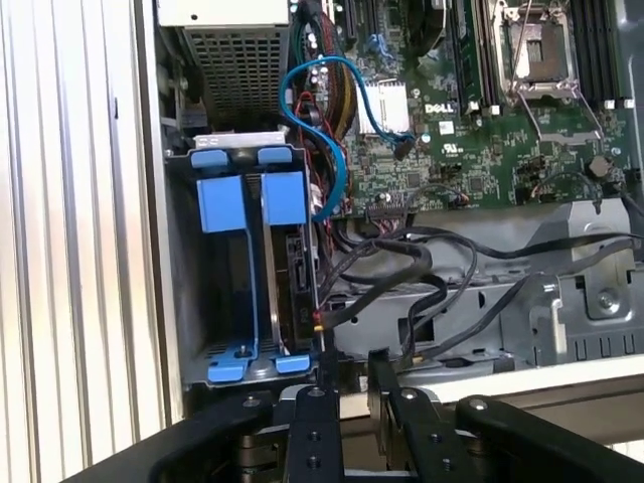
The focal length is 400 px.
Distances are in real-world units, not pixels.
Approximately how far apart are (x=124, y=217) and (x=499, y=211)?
1.110ft

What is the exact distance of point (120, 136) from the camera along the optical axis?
341mm

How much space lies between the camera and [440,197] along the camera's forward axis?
35.5 cm

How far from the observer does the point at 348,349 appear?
0.258m

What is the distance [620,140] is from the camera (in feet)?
1.250

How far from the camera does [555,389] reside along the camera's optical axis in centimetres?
20.1

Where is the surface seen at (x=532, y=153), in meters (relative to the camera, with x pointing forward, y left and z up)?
(0.371, -0.198, 0.088)

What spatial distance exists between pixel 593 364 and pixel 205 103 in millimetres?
260

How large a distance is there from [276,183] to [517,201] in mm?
264

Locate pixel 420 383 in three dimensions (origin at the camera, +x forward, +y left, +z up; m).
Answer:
(0.225, -0.056, -0.078)

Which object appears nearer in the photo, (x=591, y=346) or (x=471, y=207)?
(x=591, y=346)

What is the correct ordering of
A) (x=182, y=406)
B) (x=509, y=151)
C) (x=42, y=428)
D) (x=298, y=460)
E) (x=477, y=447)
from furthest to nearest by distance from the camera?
(x=509, y=151) > (x=42, y=428) > (x=182, y=406) > (x=477, y=447) > (x=298, y=460)

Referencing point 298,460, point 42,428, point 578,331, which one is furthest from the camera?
point 42,428

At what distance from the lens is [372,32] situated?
1.155ft

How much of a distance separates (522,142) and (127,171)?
357 millimetres

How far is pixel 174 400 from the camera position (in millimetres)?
177

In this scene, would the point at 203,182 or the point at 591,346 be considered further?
the point at 591,346

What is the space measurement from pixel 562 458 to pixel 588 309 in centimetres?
23.8

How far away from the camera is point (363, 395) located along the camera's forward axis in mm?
186

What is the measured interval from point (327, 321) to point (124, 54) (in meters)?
0.307

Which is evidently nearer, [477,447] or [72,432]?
[477,447]

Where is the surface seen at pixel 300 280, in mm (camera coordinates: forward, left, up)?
(203, 11, -17)

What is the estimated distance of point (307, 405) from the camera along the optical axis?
0.110 m
